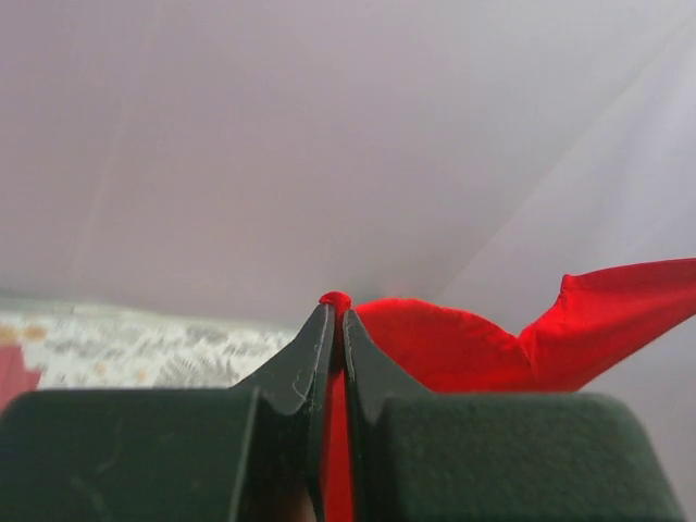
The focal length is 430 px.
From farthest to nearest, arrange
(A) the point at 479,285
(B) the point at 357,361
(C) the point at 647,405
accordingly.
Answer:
1. (A) the point at 479,285
2. (C) the point at 647,405
3. (B) the point at 357,361

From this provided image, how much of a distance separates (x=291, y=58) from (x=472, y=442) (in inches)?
25.02

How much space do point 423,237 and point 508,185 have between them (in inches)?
8.66

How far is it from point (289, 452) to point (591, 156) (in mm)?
1023

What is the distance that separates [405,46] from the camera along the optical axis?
2.095 ft

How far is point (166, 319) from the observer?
77.8 cm

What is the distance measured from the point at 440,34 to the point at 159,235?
0.544 meters

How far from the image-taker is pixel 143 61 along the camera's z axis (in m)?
0.519

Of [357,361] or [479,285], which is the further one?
[479,285]

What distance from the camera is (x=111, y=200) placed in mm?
622

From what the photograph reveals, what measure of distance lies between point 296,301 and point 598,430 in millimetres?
906

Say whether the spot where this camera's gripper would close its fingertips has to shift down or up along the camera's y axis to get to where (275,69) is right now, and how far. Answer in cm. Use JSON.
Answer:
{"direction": "up", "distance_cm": 29.0}

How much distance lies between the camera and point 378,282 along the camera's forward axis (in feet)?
3.270

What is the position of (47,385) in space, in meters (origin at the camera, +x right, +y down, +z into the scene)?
(-0.401, 0.165, 0.578)

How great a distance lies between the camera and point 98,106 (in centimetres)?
53.3

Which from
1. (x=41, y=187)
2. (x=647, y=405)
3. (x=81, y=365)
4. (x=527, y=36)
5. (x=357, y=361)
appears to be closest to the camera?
(x=357, y=361)

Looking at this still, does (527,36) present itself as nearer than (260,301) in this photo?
Yes

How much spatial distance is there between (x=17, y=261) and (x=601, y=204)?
3.435 feet

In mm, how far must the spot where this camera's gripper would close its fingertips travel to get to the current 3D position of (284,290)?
753

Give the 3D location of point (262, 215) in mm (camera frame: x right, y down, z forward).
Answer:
(-134, -86, 745)

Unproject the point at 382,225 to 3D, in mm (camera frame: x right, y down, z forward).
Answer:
(88, -81, 877)

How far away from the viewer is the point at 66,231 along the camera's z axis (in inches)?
24.69

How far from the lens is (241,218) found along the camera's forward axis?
73.2cm

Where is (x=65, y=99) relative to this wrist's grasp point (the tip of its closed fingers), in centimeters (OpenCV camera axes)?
(-33.1, -21.9, 36.3)

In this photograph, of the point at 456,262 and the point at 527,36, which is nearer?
the point at 527,36

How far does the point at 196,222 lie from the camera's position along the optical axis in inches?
27.65

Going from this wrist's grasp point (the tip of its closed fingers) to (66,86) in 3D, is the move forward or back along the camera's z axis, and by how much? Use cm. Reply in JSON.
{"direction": "forward", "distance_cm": 35.5}
